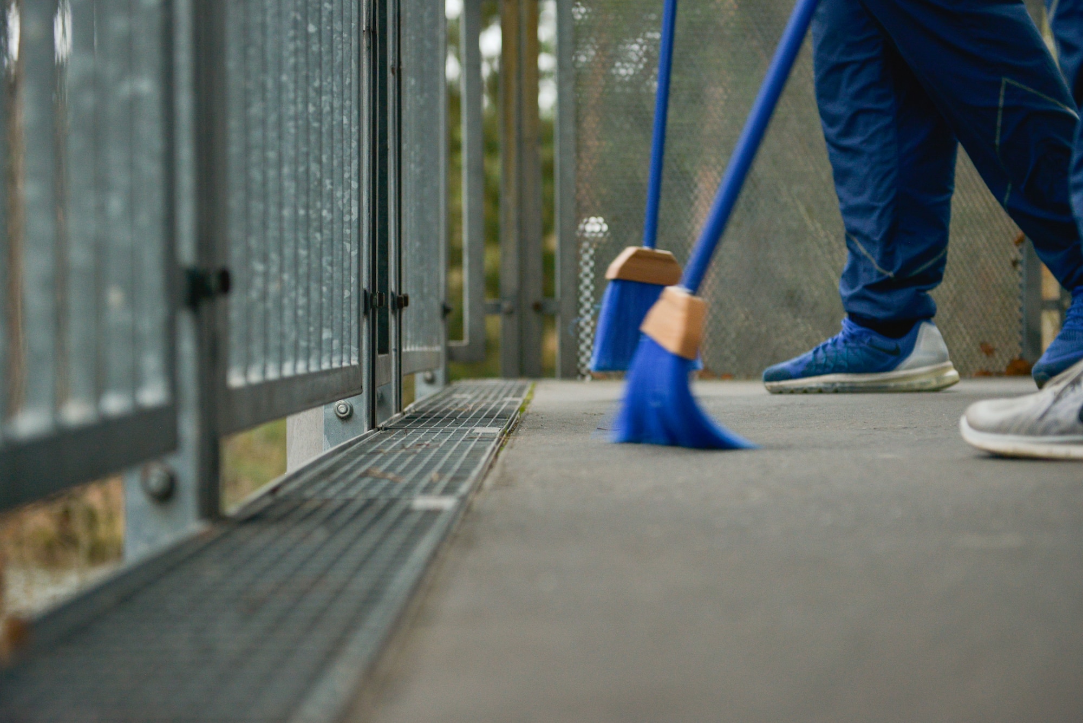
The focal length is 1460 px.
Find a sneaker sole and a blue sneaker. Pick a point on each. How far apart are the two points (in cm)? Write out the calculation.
Sneaker sole: pixel (872, 381), depth: about 246.0 cm
Blue sneaker: pixel (867, 364), depth: about 245.6 cm
Offset across the image: about 3.0 cm
Depth offset = 246.0 - 245.6 = 0.4 cm
Total distance = sqrt(offset across the image^2 + depth offset^2) = sqrt(3.0^2 + 0.4^2) = 3.0 cm
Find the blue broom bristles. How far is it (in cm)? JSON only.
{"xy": [667, 405], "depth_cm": 166.7}
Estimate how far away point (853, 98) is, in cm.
242.7
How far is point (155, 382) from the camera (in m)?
1.36
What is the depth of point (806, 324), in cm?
332.5
